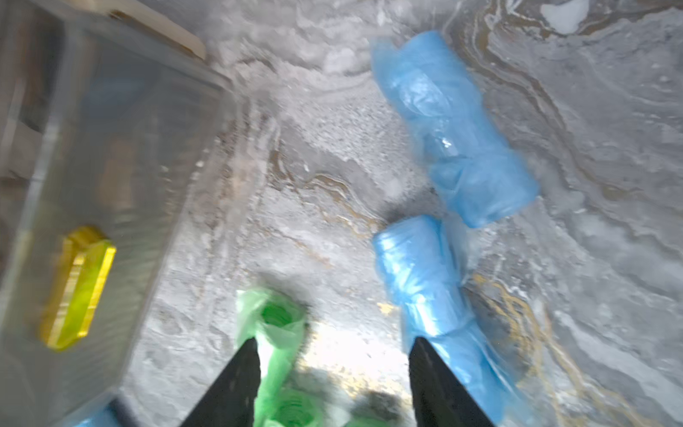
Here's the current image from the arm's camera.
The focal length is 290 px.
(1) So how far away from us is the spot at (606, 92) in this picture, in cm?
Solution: Around 14.5 cm.
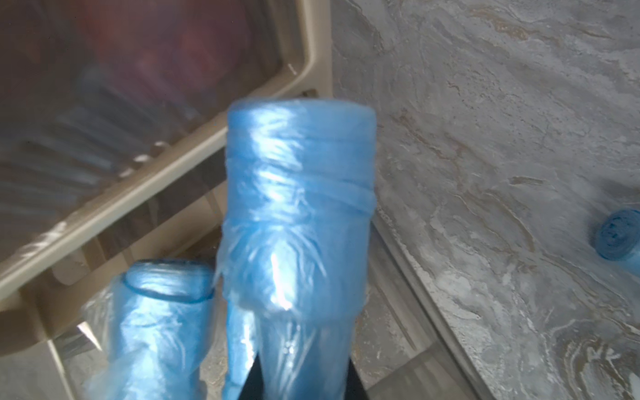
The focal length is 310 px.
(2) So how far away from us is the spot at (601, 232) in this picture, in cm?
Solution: Around 22.7 cm.
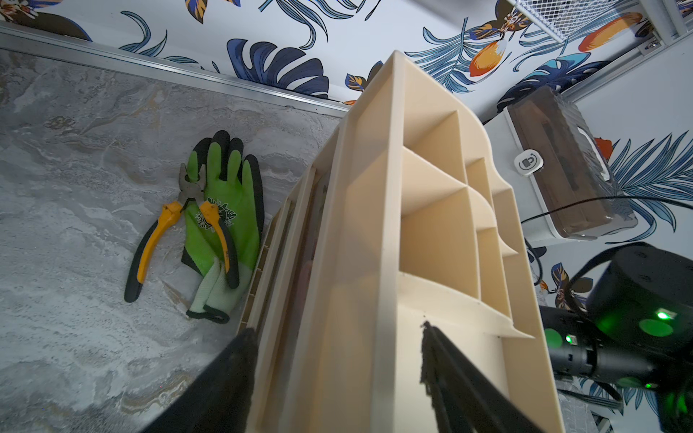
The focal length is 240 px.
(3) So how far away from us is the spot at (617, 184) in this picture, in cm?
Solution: Around 54.8 cm.
